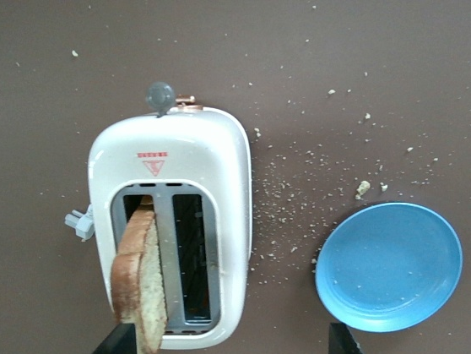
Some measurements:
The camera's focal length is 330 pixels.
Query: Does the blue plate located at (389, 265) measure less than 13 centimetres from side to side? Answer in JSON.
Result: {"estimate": false}
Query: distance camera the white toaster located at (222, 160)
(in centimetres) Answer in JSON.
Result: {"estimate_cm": 26.1}
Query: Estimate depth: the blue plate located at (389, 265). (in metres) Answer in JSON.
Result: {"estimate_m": 0.461}
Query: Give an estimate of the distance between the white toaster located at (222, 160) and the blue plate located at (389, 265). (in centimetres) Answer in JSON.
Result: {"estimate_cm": 31.8}
